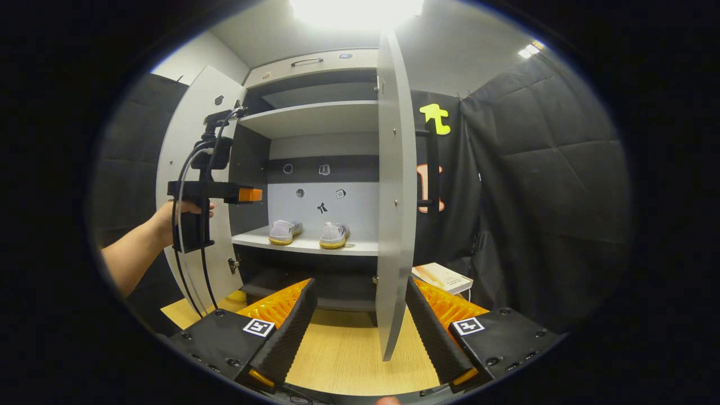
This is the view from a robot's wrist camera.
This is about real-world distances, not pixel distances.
Point <449, 307> and point <305, 133> sit about 77.0 cm from each other.
Point <265, 208> and point <495, 274> sit about 120.2 cm from each other.
Point <345, 77> and point <405, 217> sit about 61.2 cm from each other.
Relative to the camera, point <449, 307> sits at a depth of 8.7 cm.
The range from the camera to point <427, 239> is 98.8 cm.
From the lens, point <345, 77> is about 47.2 cm away.
